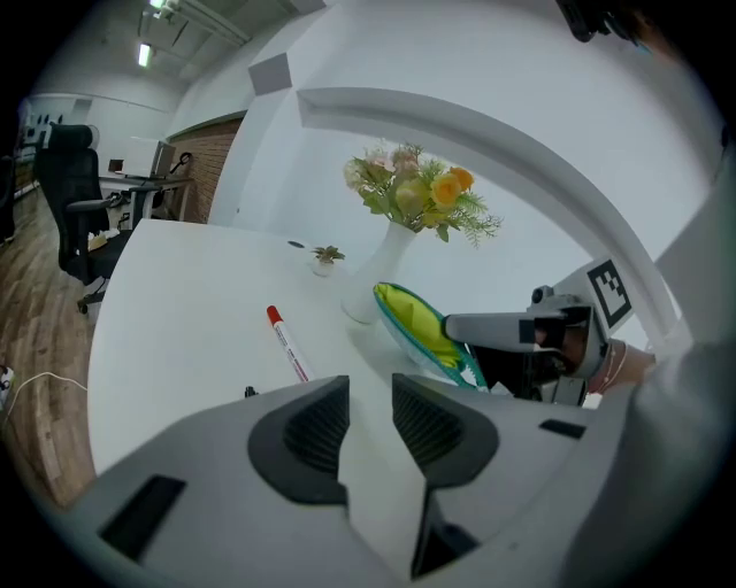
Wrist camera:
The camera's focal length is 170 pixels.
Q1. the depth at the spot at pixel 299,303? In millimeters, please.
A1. 309 millimeters.

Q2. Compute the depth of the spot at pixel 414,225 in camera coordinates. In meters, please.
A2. 0.298 meters.

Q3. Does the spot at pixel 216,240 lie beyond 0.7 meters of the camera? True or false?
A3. False.

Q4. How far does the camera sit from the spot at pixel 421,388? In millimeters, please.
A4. 85 millimeters.

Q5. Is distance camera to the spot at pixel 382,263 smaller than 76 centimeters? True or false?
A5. True.

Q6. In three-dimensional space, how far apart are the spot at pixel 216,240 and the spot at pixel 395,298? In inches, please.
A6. 19.0 inches.

